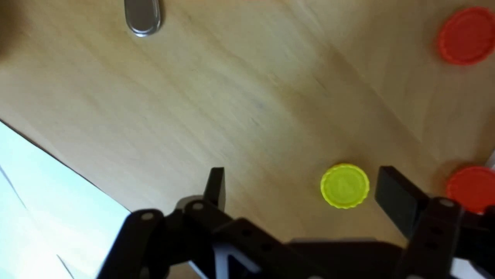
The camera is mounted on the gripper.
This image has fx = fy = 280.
For the yellow disc seen at (345, 186), the width is 3.3 centimetres.
The red disc seen at (473, 188) sits 18.3 centimetres from the camera.
